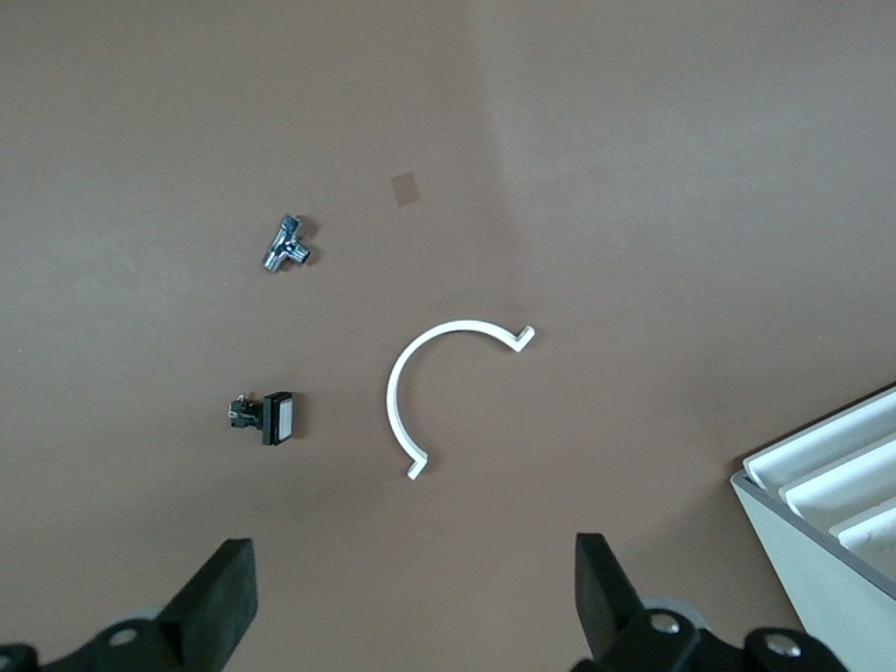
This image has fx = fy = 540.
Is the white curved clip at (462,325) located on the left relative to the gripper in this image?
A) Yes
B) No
B)

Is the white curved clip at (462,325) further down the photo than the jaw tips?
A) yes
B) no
B)

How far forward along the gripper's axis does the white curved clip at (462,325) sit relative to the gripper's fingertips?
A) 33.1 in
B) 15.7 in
B)

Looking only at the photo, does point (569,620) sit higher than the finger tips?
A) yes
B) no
B)

